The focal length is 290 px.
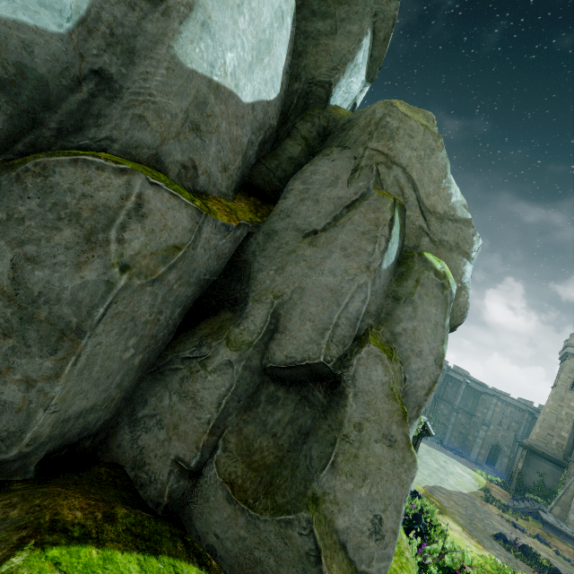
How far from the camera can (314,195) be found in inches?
209

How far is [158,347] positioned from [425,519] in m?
12.2

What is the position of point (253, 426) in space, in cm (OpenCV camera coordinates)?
(-47, 193, 398)

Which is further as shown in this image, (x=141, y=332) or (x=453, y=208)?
(x=453, y=208)

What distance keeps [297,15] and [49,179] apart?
23.4 ft

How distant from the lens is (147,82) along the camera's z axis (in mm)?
3564

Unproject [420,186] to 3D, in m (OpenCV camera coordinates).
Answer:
(2.42, -1.81, 5.21)

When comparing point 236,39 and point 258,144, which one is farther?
point 258,144

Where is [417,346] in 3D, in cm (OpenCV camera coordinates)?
(187, 85, 411)

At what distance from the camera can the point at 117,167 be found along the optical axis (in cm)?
319

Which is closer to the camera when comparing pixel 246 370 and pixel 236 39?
pixel 246 370

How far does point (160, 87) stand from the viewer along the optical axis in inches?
144

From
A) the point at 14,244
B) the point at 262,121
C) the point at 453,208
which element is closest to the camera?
the point at 14,244

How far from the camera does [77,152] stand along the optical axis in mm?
3127

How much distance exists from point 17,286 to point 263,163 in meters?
4.98

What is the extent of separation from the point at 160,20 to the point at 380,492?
617 cm

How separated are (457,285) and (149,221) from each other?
5.42m

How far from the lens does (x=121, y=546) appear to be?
6.66 feet

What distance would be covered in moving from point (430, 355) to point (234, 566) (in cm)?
361

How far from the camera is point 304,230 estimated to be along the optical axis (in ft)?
16.3

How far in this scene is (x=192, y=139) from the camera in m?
4.34

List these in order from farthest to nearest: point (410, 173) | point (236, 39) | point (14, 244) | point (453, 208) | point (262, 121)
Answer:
1. point (262, 121)
2. point (453, 208)
3. point (410, 173)
4. point (236, 39)
5. point (14, 244)

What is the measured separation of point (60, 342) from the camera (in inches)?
115
